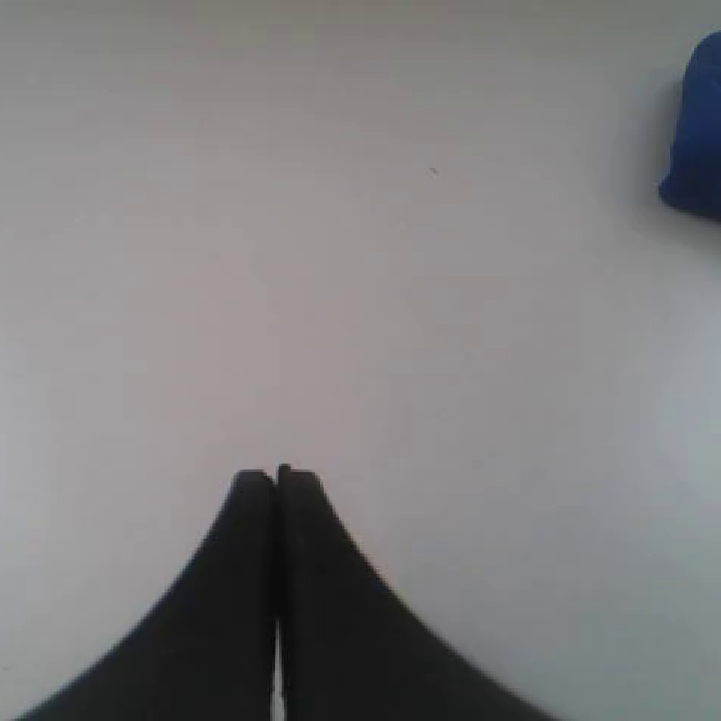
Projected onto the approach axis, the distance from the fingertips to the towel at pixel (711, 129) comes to 25.4 cm.
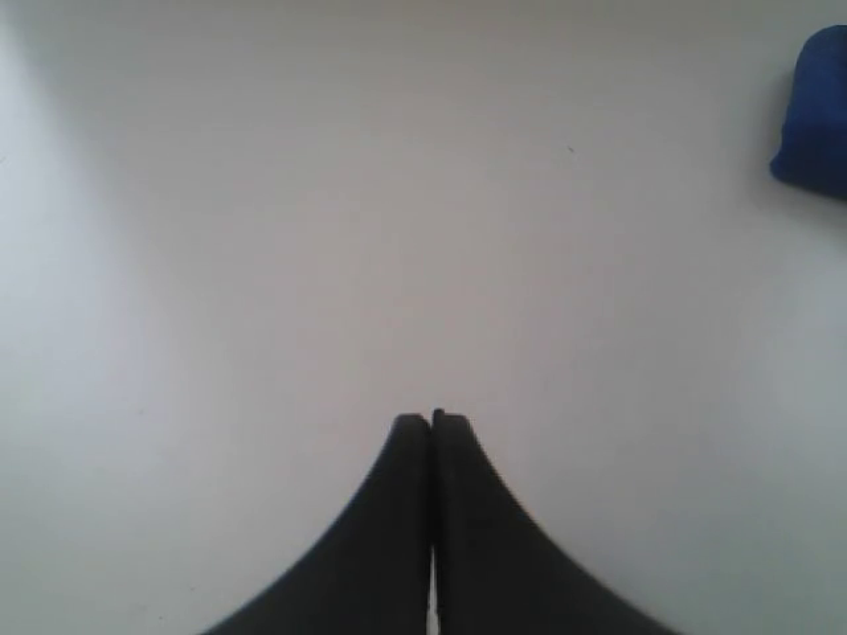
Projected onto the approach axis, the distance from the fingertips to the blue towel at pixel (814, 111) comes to 24.1 cm.
